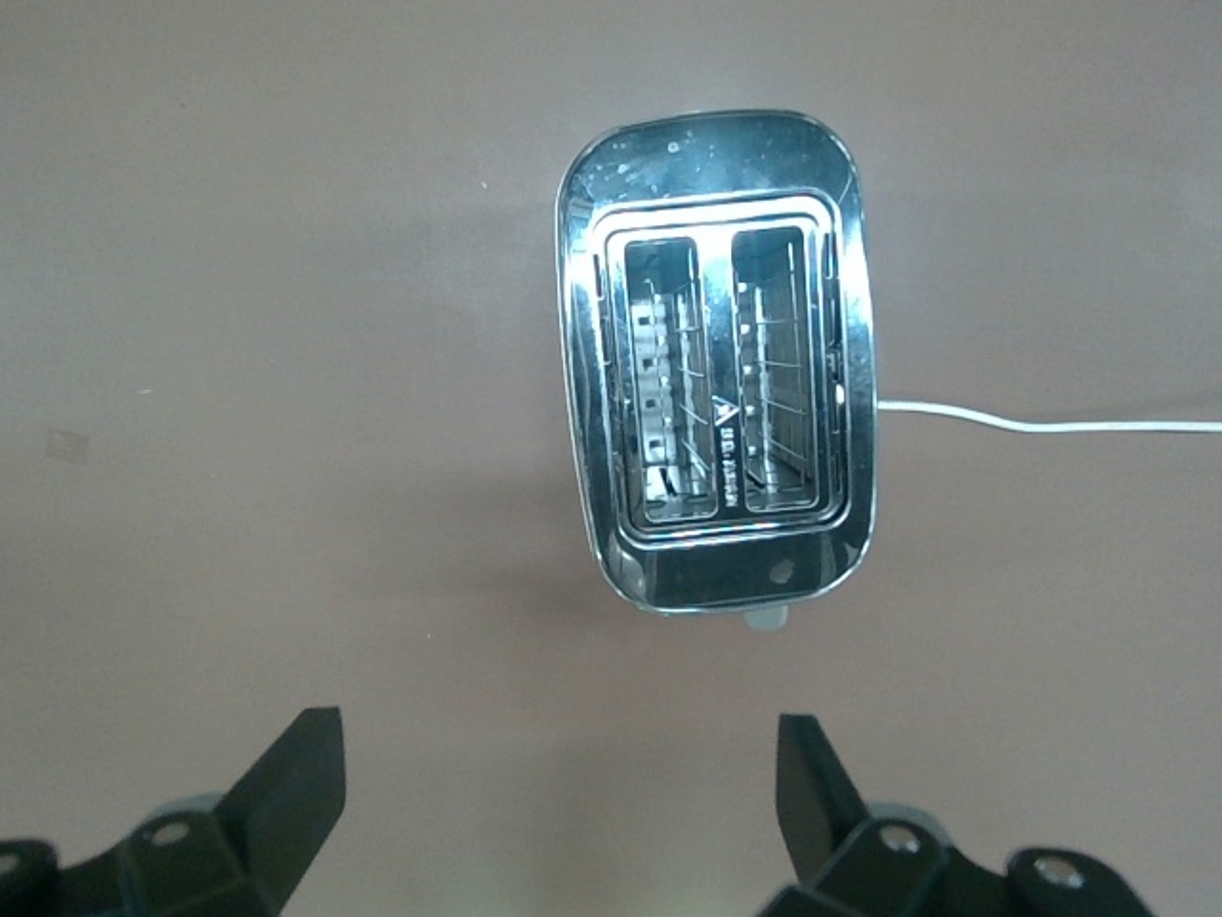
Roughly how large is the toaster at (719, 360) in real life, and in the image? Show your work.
True size ≈ 24.8 cm
Edge pixels: (697, 113), (742, 610)
Apparent size = √((742 - 697)² + (610 - 113)²) = 499 px
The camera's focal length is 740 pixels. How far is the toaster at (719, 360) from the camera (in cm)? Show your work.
Depth = focal length × true size / apparent size = 740 × 24.8 / 499 = 36.8 cm
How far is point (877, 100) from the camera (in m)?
0.522
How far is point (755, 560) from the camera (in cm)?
38.3
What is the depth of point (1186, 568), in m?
0.584
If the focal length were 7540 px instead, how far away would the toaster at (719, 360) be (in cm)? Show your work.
Depth = focal length × true size / apparent size = 7540 × 24.8 / 499 = 374.7 cm
